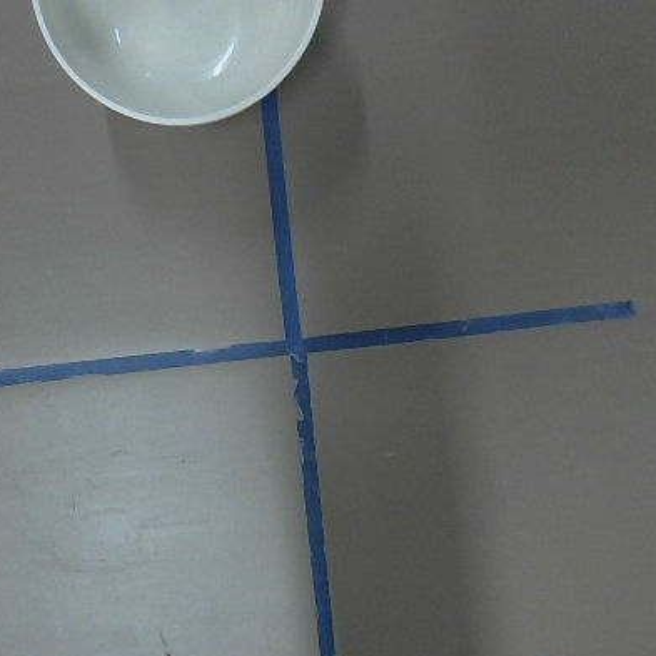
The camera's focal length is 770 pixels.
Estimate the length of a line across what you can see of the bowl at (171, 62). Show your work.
Real span ~ 12.3 cm
Edge pixels: (59, 62), (296, 62)
Span in the image = 296 - 59 = 237 px
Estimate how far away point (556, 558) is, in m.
0.490
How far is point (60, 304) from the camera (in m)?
0.477
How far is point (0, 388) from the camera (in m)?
0.484
